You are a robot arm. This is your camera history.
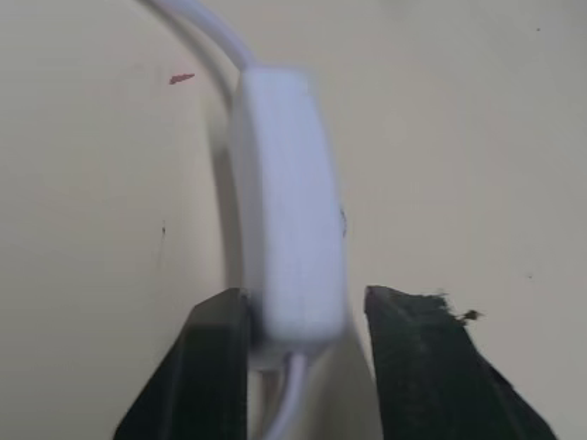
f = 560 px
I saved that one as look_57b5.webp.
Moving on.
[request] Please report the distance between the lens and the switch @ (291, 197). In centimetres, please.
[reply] ~9.6 cm.
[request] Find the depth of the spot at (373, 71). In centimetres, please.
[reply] ~15.0 cm.
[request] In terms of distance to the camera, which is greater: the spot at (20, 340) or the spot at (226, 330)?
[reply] The spot at (20, 340).
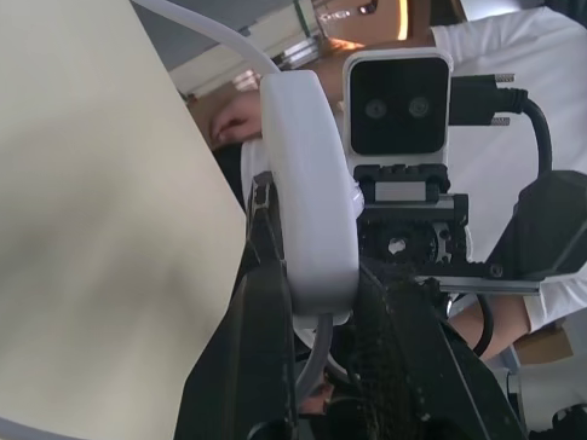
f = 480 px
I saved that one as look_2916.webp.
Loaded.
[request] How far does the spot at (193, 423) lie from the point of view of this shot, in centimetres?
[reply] ~6.1 cm.
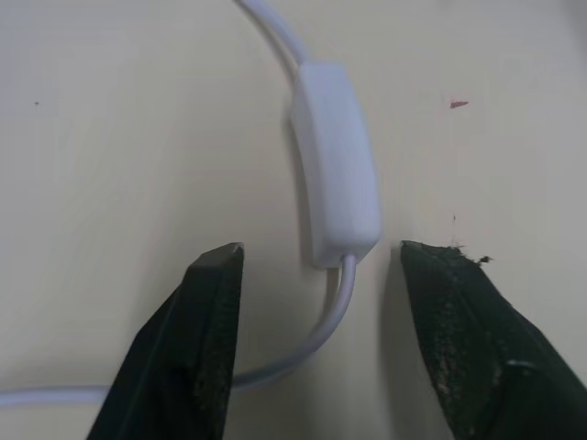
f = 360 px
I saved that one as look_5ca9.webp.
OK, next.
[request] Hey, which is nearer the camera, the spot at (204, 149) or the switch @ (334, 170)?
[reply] The switch @ (334, 170).
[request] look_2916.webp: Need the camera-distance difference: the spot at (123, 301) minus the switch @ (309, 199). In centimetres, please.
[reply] ~18.2 cm.
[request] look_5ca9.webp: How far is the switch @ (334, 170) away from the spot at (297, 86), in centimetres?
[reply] ~3.2 cm.
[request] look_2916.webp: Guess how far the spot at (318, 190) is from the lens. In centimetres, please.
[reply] ~9.0 cm.
